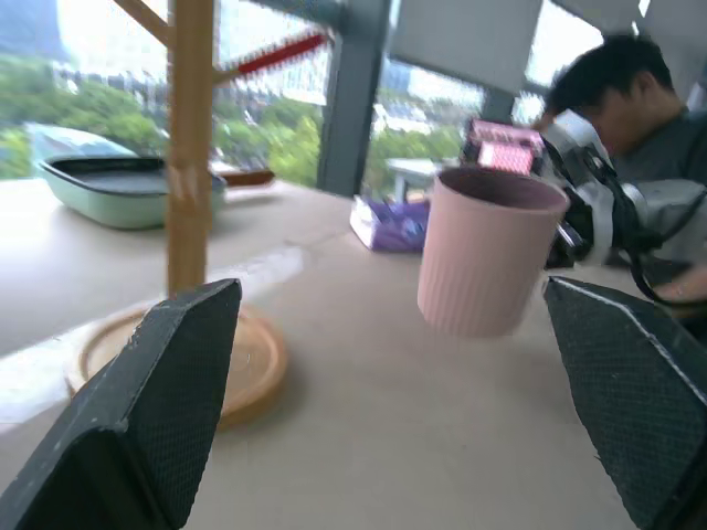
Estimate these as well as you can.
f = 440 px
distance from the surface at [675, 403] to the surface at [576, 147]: 33 centimetres.
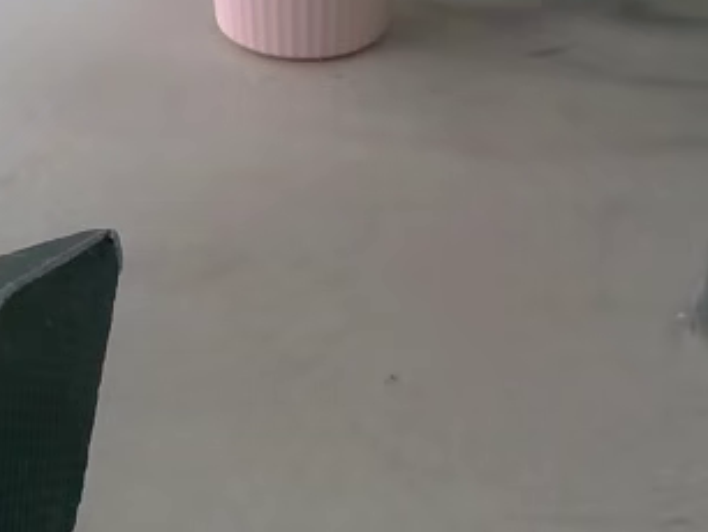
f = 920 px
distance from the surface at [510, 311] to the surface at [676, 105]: 14 centimetres.
